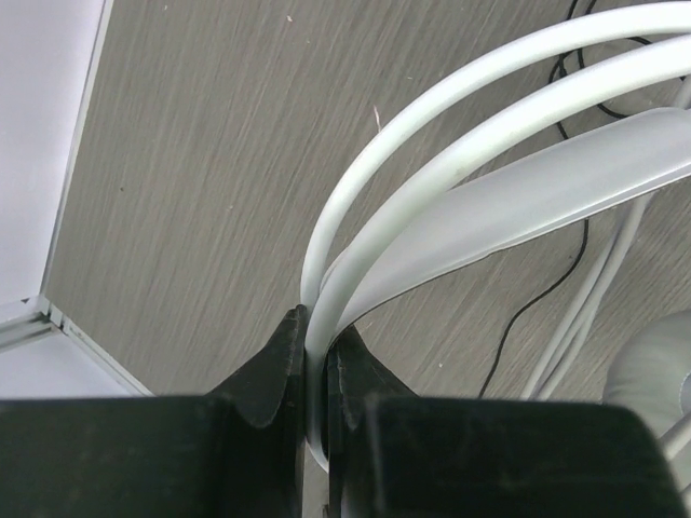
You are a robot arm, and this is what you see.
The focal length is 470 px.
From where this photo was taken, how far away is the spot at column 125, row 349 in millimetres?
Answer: 586 millimeters.
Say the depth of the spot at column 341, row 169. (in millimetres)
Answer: 421 millimeters.
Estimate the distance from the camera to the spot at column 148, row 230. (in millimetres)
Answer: 529 millimeters.
